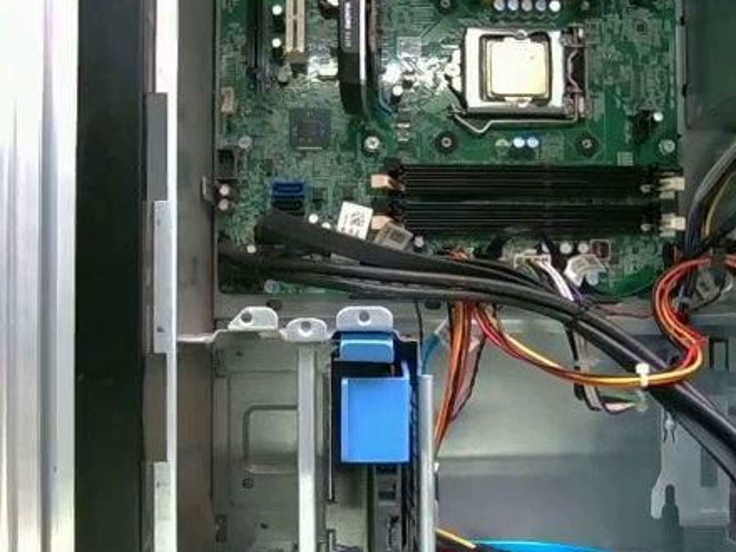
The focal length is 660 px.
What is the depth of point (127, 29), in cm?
18.7
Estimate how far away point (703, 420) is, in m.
0.262
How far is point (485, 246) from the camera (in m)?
0.332
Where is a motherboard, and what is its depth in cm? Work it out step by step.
Location: (447, 76)
Opposite edges: (217, 85), (676, 101)
Size in pixels = sqrt((676 - 217)^2 + (101 - 85)^2) = 459 px
Physical size ≈ 24.5 cm
Depth = focal length * physical size / size in pixels = 660 * 24.5 / 459 = 35.2 cm
